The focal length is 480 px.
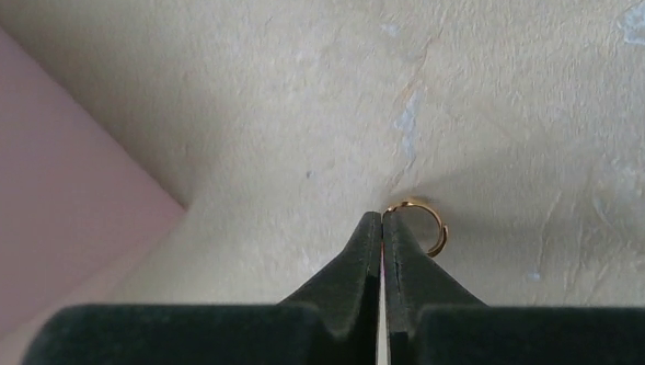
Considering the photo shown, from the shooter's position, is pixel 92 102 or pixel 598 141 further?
pixel 92 102

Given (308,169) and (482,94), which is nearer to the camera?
(482,94)

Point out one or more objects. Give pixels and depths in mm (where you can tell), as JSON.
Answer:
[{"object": "table", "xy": [615, 122], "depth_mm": 126}, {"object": "jewelry box", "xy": [13, 166], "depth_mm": 140}, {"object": "thin gold ring", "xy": [444, 230]}]

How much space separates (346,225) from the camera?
0.527ft

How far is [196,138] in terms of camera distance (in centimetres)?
16.6

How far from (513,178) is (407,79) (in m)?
0.044

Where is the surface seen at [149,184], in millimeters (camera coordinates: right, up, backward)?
(-58, -1, -172)

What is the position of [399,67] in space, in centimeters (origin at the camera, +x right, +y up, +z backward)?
(2.3, 3.4, -14.0)

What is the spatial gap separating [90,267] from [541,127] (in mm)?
131

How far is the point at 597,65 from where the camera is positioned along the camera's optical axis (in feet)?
0.404

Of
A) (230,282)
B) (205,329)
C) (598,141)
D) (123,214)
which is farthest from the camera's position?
(230,282)

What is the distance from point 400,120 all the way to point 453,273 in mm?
54

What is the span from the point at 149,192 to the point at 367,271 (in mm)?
100

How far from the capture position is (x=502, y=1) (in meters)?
0.126

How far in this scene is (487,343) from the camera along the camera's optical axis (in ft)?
0.103

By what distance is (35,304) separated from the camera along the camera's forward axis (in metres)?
0.119

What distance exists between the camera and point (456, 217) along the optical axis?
5.86 inches

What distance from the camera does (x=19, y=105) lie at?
0.156m
